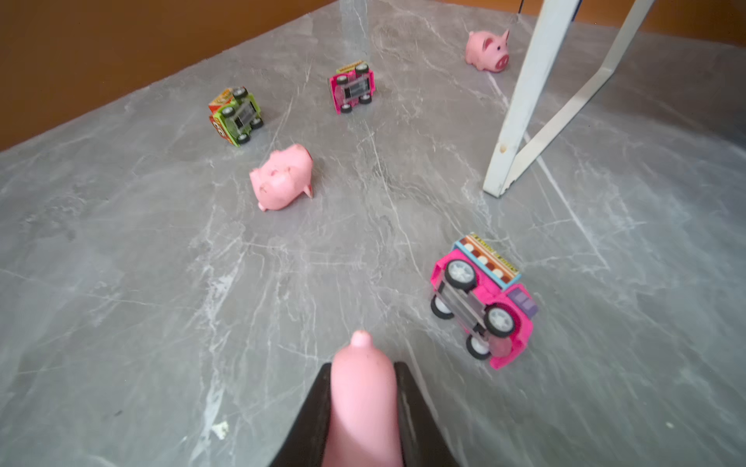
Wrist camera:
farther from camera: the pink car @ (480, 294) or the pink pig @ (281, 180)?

It's the pink pig.

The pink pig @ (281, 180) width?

I'd estimate 1.6 in.

